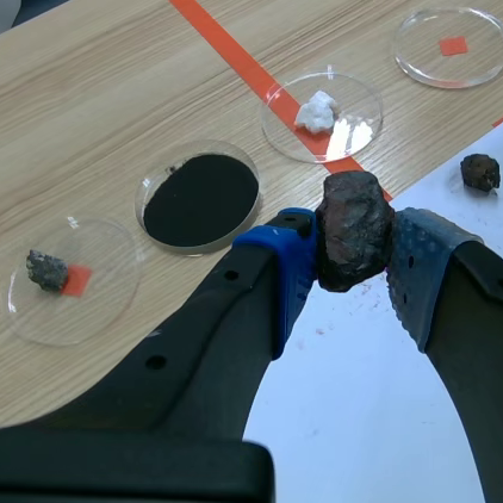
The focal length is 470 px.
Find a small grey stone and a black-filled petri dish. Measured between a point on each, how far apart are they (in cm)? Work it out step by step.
Small grey stone: pixel (49, 271), depth ≈ 29.7 cm
Black-filled petri dish: pixel (197, 198), depth ≈ 33.1 cm
Gap in the image plane ≈ 10.0 cm
Depth gap = 33.1 - 29.7 = 3.4 cm
Straight-line distance = sqrt(gap in the image plane^2 + depth gap^2) = sqrt(10.0^2 + 3.4^2) = 10.6 cm
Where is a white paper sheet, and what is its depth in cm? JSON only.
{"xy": [353, 416], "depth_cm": 25.3}
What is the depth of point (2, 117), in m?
0.397
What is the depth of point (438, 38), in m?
0.390
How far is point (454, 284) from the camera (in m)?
0.109
